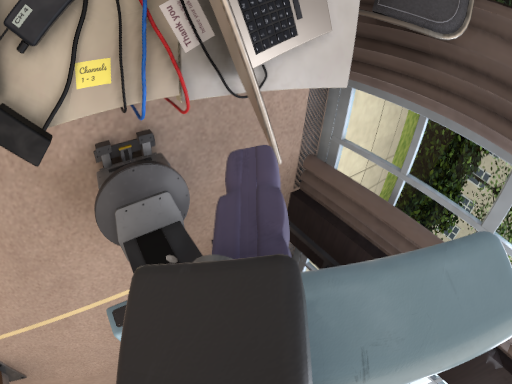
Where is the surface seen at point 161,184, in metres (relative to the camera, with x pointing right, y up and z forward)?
(-0.389, 0.031, 0.965)

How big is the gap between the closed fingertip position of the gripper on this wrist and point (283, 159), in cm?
164.7

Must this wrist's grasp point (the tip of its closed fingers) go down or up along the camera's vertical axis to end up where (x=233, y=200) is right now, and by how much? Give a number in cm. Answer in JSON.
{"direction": "down", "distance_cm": 1.9}

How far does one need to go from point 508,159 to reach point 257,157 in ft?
4.791

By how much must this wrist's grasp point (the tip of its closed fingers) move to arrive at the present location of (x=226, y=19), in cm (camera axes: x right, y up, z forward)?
(-1.8, 9.3, 1.1)

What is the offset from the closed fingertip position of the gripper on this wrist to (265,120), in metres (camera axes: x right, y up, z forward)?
(0.008, 0.040, 0.068)

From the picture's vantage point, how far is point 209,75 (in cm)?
35.9

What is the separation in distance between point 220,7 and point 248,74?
53 millimetres

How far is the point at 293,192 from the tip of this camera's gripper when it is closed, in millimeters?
1911

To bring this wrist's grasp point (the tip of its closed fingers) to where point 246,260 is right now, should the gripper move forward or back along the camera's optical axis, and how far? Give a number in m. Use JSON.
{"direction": "back", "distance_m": 0.080}

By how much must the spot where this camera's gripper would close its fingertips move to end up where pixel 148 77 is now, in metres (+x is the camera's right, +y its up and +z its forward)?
(-0.153, 0.148, 0.186)

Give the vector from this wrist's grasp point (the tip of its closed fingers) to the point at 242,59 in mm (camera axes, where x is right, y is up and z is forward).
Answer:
(-9, 72, 29)

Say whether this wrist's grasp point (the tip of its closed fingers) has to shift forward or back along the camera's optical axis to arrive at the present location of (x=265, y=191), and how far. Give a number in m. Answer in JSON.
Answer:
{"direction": "back", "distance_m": 0.026}

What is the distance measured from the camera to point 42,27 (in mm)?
162

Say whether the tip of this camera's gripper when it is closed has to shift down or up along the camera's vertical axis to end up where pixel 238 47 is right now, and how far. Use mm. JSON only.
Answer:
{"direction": "up", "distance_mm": 77}

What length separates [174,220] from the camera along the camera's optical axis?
3.555 ft

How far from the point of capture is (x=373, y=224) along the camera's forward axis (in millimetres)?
1484

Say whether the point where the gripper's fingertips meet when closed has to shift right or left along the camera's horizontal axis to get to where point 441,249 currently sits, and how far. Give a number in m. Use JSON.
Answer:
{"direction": "right", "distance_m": 0.048}

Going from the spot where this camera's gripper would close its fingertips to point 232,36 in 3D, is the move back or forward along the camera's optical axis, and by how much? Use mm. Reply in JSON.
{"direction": "forward", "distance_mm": 24}

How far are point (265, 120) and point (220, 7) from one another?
93 mm
